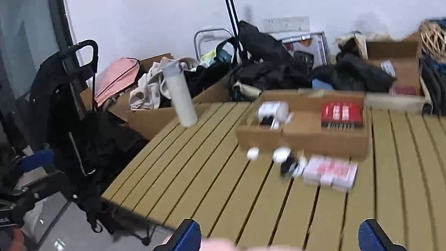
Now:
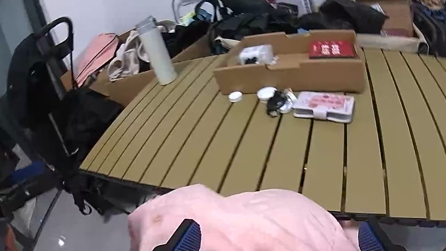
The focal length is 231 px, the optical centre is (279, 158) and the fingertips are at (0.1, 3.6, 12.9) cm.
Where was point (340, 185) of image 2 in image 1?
[337, 245]
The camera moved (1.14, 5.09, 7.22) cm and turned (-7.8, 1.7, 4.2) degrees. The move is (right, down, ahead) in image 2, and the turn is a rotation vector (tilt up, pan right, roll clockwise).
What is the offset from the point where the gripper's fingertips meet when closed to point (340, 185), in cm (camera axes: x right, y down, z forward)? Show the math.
In image 1: (337, 245)
Lens distortion: too large to triangulate
Estimated depth ~ 30.2 cm
Right of the camera ~ 8.2 cm
Down from the camera ~ 3.6 cm
Offset = (right, down, depth) - fingertips = (8.2, 3.6, 30.2) - (0.1, 3.6, 12.9) = (8.1, 0.0, 17.3) cm
Between the fingers? no
